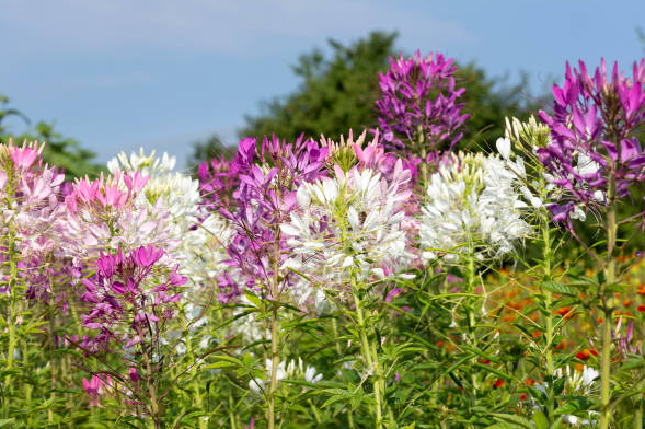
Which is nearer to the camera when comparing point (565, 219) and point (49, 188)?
point (565, 219)

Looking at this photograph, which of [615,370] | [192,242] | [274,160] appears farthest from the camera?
[192,242]

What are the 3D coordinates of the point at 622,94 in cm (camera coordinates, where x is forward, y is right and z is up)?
(179, 93, 37)

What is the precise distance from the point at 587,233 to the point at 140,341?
15.5 metres

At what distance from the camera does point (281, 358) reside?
388 cm

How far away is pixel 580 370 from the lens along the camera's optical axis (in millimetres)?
3807

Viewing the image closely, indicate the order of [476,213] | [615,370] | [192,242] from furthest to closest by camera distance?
1. [192,242]
2. [476,213]
3. [615,370]

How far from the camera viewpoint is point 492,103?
26.6 metres

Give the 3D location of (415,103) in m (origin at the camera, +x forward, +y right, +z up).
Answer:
(4.29, 0.69, 0.83)

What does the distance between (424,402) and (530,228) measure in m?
1.17

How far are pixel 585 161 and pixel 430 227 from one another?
41.3 inches

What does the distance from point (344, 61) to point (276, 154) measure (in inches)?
1509

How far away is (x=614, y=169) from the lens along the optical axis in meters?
1.85

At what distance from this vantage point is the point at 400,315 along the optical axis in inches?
155

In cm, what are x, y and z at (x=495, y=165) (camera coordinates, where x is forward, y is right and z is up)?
(288, 87, 24)

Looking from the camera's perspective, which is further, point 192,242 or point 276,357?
point 192,242

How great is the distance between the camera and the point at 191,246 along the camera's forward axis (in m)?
3.93

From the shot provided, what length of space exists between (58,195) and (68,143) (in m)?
9.68

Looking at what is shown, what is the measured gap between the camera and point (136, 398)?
245cm

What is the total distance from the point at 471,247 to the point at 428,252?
0.23 meters

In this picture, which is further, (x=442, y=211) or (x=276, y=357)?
(x=442, y=211)

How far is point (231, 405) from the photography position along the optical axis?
3.52 metres

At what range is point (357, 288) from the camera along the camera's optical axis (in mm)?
2363
